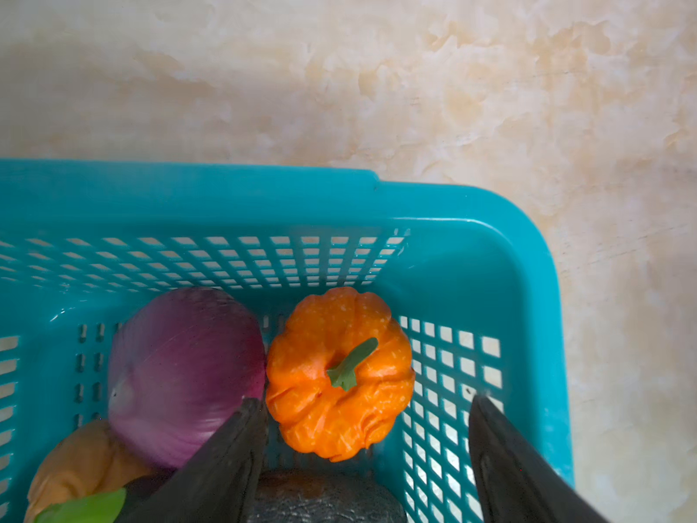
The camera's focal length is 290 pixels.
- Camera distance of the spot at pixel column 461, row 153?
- Looks like 208 millimeters.
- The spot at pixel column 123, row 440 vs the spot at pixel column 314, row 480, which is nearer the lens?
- The spot at pixel column 123, row 440 sits closer.
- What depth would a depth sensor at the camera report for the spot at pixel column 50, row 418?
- Roughly 168 millimeters.
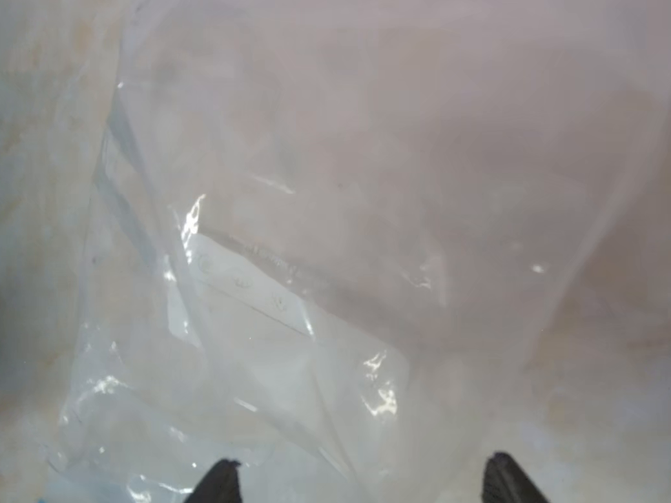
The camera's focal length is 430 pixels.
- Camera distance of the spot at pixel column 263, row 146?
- Looks like 198 millimeters.
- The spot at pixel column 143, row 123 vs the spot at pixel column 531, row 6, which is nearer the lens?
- The spot at pixel column 531, row 6 sits closer.
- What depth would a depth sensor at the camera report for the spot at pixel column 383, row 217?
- Roughly 161 millimeters.
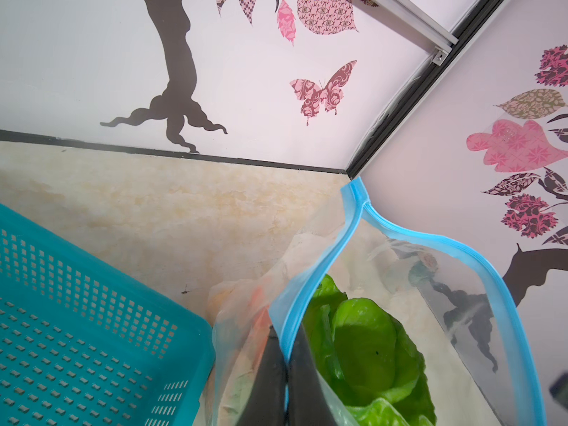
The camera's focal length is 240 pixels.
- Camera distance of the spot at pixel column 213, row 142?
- Looks like 595 millimeters.
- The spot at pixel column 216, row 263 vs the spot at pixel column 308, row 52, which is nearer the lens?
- The spot at pixel column 216, row 263 sits closer.
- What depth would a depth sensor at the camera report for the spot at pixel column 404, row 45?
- Roughly 584 millimeters.
